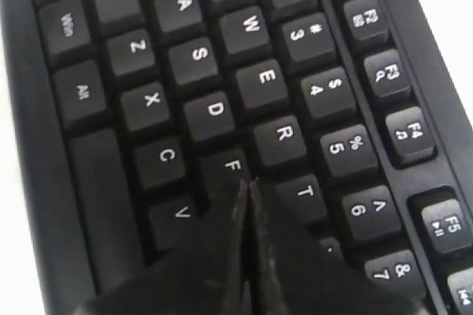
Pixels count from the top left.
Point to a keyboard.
(196, 59)
